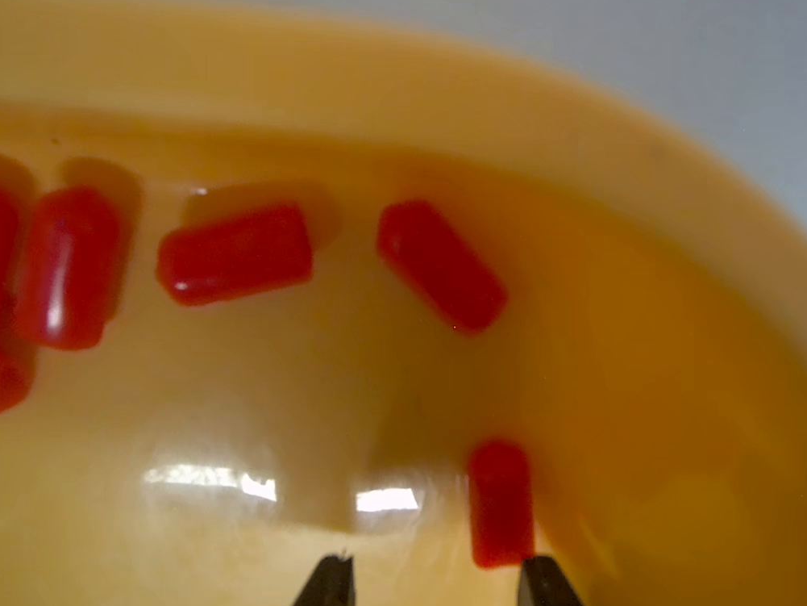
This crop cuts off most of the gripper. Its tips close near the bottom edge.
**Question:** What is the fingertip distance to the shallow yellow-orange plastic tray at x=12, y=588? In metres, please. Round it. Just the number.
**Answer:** 0.08

